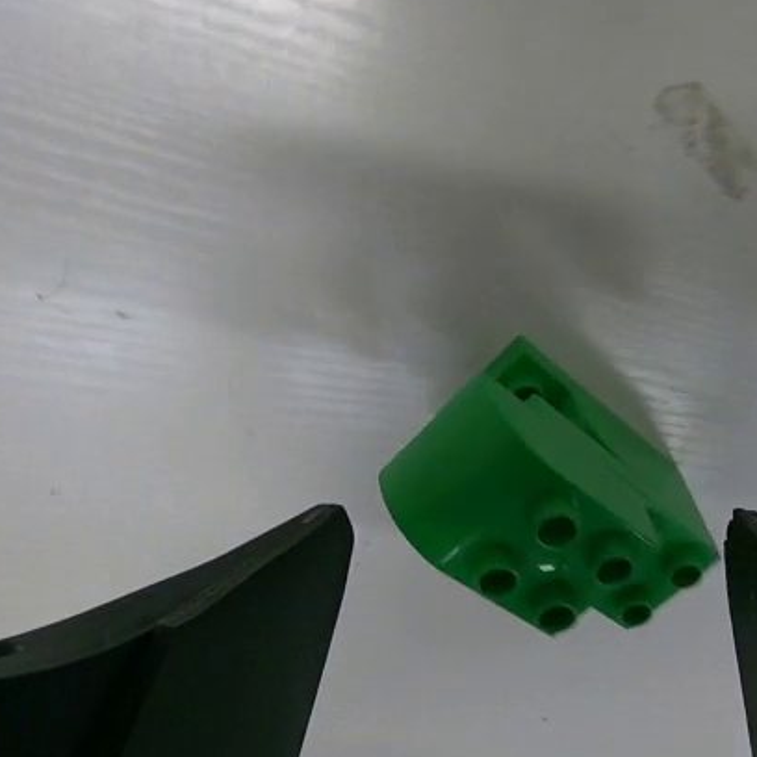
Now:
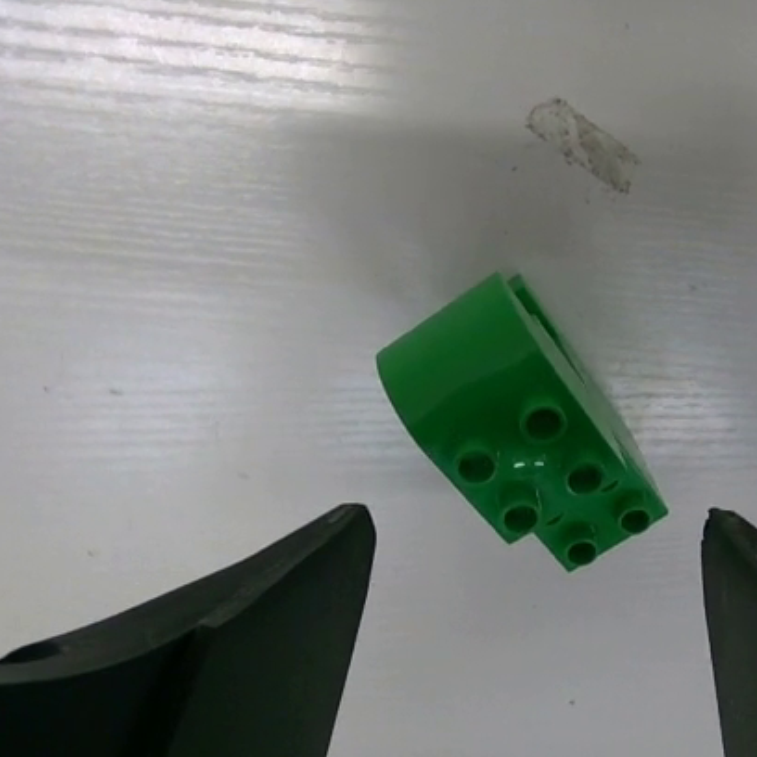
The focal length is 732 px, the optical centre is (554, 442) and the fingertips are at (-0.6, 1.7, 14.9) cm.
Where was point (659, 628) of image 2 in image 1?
[649, 656]
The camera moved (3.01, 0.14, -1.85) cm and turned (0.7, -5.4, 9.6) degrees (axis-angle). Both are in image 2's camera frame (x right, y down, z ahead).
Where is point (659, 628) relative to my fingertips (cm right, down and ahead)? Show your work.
Same point in image 1: (649, 656)
Lens distortion: small
Without the rotation = (649, 656) rotated by (-0.7, 5.4, -9.6) degrees = (757, 645)
Parallax in x = 757 - 659 = 98 px
Pixels from centre = 757 - 554 = 203 px
Depth = (focal length * move right - pixels from centre * move ahead) / parallax = (732 * 3.01 - 203 * (-1.85)) / 98 = (2203.32 - (-375.55)) / 98 = 2578.87 / 98 = 26.3 cm
Right of the camera = (x - centre x) * depth / focal length = (659 - 554) * 26.3 / 732 = 3.8 cm
Down from the camera = (y - centre y) * depth / focal length = (628 - 442) * 26.3 / 732 = 6.7 cm
From the fingertips = (right, down, depth) - fingertips = (3.8, 6.7, 26.3) - (-0.6, 1.7, 14.9) = (4.4, 5.0, 11.4) cm
Between the fingers? no
